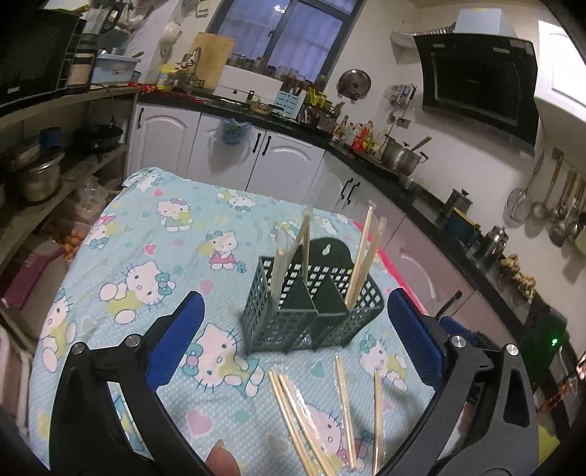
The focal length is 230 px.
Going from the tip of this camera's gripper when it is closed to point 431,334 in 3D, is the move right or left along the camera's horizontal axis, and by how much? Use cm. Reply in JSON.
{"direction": "right", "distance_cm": 5.6}

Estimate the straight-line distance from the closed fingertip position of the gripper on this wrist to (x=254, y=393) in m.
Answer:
0.196

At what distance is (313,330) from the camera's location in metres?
0.291

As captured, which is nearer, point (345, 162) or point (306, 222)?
point (306, 222)

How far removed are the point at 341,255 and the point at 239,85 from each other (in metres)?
1.731

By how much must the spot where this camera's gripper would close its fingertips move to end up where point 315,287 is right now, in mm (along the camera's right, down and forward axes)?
(35, 46, 202)

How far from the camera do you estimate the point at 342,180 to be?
1.192m

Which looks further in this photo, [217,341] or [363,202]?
[363,202]

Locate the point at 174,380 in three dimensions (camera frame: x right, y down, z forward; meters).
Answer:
(-0.140, 0.175, 0.198)

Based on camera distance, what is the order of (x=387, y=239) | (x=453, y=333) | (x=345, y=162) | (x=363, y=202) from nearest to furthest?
(x=453, y=333) < (x=387, y=239) < (x=363, y=202) < (x=345, y=162)

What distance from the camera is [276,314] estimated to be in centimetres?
23.3

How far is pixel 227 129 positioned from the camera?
106.6 cm

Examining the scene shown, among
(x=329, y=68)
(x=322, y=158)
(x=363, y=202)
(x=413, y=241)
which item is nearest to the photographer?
(x=413, y=241)

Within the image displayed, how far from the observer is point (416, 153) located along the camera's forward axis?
1.141m

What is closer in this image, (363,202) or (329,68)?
(363,202)

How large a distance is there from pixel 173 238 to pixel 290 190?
1174mm

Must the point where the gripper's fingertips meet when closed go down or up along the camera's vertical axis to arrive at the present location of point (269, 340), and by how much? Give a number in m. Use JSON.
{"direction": "down", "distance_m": 0.104}

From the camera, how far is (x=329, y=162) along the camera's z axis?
4.428 ft

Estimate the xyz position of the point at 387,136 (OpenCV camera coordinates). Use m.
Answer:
(0.563, -0.572, 1.167)

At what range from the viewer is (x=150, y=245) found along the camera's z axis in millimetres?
357

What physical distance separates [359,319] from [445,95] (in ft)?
4.845

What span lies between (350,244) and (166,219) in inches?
19.61

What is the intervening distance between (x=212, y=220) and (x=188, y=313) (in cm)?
43.3

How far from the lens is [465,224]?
62.6cm

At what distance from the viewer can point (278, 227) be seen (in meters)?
0.570

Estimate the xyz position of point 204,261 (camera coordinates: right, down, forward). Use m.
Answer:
(-0.159, 0.051, 0.385)

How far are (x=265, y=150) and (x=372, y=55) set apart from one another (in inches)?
55.94
